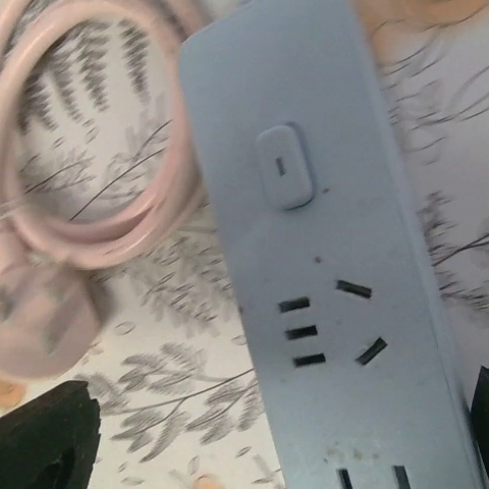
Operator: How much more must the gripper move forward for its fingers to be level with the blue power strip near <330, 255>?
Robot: roughly 1.0 centimeters
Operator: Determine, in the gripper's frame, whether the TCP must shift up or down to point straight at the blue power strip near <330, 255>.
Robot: up
